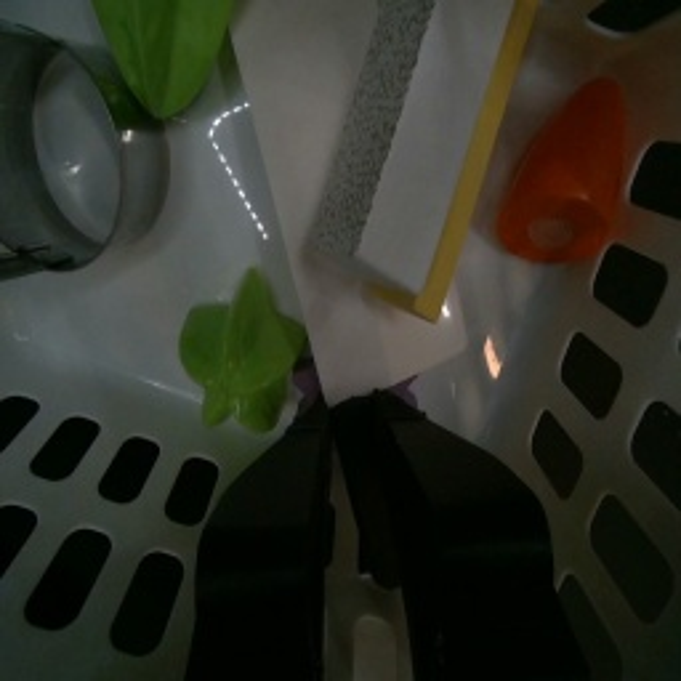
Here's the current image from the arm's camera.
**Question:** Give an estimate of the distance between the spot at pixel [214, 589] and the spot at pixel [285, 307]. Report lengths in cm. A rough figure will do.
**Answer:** ~11 centimetres.

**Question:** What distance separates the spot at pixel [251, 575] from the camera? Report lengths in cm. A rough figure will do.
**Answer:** ~7 centimetres.

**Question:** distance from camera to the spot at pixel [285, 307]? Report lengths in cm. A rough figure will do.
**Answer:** ~17 centimetres.

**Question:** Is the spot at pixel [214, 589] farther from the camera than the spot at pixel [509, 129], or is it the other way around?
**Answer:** The spot at pixel [509, 129].

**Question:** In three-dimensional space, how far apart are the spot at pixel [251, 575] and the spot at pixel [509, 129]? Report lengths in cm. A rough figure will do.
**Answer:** ~14 centimetres.

